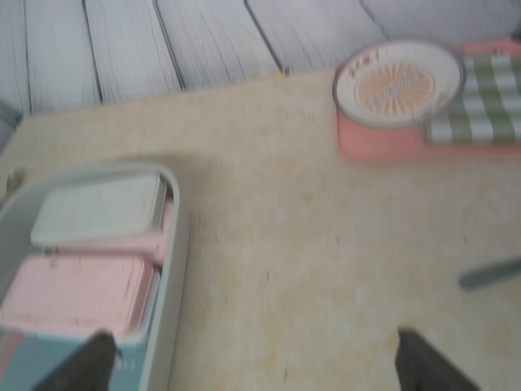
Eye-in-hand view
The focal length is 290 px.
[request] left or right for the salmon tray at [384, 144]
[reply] Right
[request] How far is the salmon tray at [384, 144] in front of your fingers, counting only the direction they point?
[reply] Around 35.4 cm
